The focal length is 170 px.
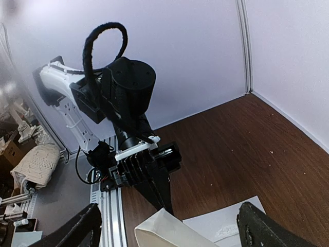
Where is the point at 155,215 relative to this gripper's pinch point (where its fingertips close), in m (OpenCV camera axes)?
(-0.013, 0.046, 0.078)

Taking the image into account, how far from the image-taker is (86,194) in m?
0.575

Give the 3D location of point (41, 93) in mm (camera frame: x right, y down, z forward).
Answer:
(-341, -79, 387)

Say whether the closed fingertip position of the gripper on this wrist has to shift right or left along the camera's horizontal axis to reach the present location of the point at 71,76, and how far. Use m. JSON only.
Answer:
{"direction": "left", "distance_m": 0.190}

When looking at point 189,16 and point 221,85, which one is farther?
point 221,85

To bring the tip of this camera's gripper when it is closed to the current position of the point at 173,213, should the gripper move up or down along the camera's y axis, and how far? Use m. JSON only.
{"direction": "down", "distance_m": 0.066}

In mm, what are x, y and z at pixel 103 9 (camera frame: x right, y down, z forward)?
(-233, -413, 514)

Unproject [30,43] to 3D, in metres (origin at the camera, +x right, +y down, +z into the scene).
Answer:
(-0.534, -0.307, 0.485)

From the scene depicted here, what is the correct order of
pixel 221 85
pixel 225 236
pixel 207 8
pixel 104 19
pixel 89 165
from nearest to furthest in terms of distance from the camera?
pixel 225 236
pixel 104 19
pixel 207 8
pixel 89 165
pixel 221 85

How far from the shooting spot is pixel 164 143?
0.696m

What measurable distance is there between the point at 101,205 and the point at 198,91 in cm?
63.5

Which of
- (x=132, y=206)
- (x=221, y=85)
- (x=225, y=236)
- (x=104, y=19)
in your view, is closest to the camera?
(x=225, y=236)

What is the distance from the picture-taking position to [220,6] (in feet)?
1.997

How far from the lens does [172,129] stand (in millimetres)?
748

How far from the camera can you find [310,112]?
49.0cm

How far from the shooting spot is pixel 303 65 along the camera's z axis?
0.455 meters

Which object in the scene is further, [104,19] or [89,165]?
[89,165]

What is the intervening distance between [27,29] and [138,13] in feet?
1.451

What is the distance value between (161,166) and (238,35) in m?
0.751

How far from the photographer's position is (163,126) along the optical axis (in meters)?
0.785

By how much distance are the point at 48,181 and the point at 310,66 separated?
1.147 m

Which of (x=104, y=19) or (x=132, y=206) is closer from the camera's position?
(x=132, y=206)

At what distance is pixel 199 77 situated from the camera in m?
0.768

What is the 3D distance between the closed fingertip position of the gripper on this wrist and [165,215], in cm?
9.7

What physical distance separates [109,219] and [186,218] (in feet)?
0.792

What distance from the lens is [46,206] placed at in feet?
1.815

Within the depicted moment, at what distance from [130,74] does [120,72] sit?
0.013 metres
